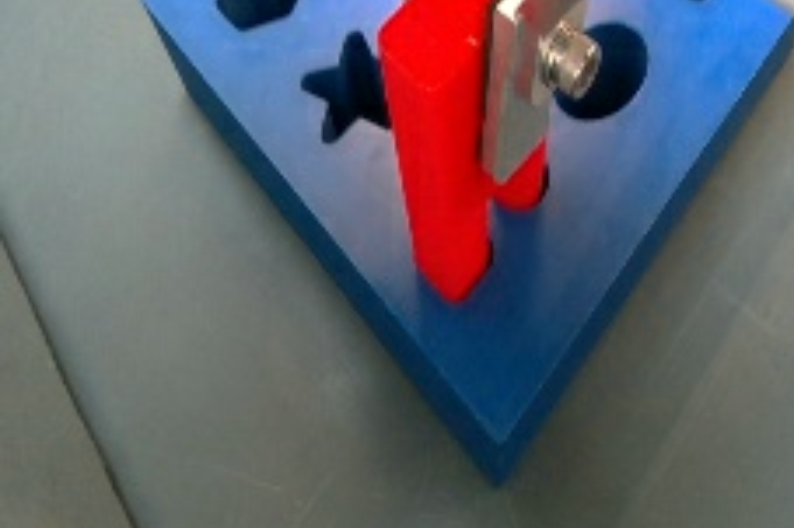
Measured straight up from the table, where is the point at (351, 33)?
~5.1 centimeters
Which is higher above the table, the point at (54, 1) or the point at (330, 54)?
the point at (330, 54)
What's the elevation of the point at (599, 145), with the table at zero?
~5.2 centimeters
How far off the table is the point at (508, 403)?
~4.9 centimeters
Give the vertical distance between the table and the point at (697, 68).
~5.3 centimeters
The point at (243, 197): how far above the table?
~0.0 centimeters
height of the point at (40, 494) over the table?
~1.8 centimeters
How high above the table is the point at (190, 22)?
~4.9 centimeters
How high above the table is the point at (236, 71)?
~4.9 centimeters
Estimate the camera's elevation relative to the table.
~21.3 centimeters
